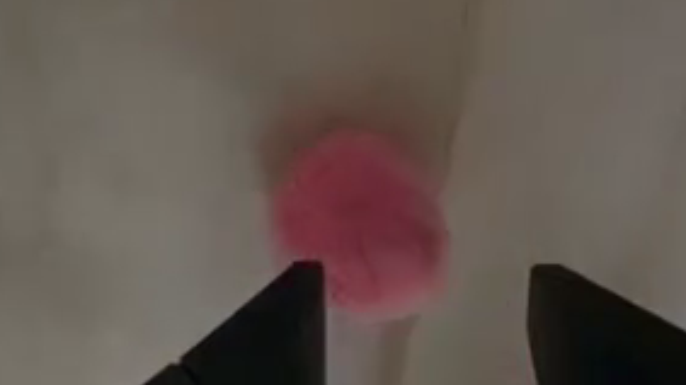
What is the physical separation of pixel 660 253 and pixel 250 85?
10.8 cm

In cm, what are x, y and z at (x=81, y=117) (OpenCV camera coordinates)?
(-4.1, -1.2, 12.4)

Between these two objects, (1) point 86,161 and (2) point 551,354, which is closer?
(2) point 551,354

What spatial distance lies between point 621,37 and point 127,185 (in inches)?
3.63

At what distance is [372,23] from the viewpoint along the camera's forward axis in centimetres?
12.7

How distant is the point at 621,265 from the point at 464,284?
0.129 feet

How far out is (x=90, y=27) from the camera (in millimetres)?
116

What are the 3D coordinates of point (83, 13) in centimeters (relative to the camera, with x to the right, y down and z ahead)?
(-3.8, -2.6, 11.5)

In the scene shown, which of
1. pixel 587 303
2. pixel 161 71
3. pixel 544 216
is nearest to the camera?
pixel 587 303

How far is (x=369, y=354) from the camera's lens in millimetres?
176

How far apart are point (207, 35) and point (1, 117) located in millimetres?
34

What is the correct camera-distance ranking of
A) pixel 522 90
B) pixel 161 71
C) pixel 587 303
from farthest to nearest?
pixel 522 90 > pixel 161 71 > pixel 587 303

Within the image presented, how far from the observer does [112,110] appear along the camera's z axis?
125 millimetres

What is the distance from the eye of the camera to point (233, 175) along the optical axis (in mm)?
138

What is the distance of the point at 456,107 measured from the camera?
142 millimetres

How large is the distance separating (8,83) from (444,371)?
0.118 meters

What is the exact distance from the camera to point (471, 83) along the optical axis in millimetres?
139

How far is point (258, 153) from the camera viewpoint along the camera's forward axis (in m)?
0.137

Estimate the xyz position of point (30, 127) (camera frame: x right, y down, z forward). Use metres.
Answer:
(-0.049, -0.010, 0.123)

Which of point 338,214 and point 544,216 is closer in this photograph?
point 338,214

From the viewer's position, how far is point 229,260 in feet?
0.491

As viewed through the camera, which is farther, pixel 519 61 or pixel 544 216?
pixel 544 216
